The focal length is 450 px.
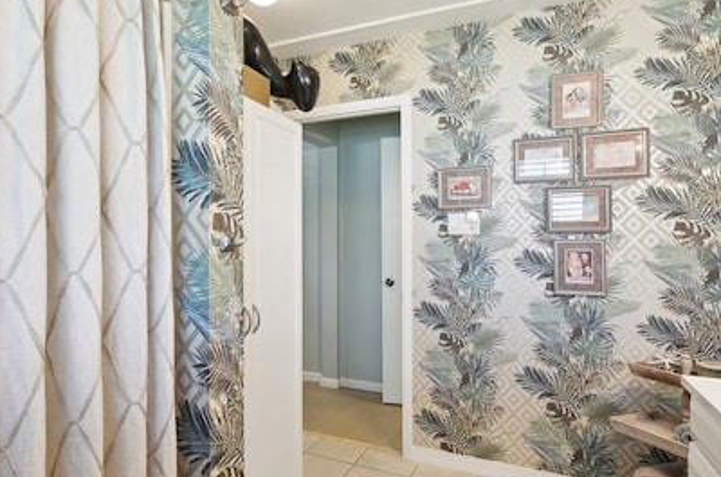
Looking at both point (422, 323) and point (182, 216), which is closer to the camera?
point (182, 216)

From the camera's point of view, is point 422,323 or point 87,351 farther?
point 422,323

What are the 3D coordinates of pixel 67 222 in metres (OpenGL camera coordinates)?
(-0.52, 0.03, -0.73)

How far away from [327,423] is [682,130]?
8.57 feet

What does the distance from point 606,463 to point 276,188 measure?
208cm

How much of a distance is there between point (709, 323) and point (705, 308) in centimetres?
7

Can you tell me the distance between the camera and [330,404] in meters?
3.54

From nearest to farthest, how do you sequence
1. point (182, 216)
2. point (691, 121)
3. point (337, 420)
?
point (182, 216)
point (691, 121)
point (337, 420)

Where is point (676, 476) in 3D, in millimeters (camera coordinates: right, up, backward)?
(1297, -1007, -2070)

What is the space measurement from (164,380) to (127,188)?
42 centimetres

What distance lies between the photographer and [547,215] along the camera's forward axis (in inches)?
96.9

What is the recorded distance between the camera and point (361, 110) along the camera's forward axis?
109 inches

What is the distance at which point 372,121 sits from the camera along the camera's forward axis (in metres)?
3.85

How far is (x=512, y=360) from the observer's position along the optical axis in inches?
98.4

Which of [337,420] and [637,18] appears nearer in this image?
[637,18]

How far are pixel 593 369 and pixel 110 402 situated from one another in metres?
2.27

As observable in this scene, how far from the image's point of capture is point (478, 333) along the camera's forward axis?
100 inches

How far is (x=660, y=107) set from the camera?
2.36 metres

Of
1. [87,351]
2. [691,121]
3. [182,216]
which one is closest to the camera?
[87,351]

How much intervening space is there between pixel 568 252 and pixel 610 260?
0.18 metres

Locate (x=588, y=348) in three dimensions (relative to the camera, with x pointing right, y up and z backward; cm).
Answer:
(109, -55, -239)

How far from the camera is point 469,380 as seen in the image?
2558 millimetres

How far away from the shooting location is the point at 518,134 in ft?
8.26
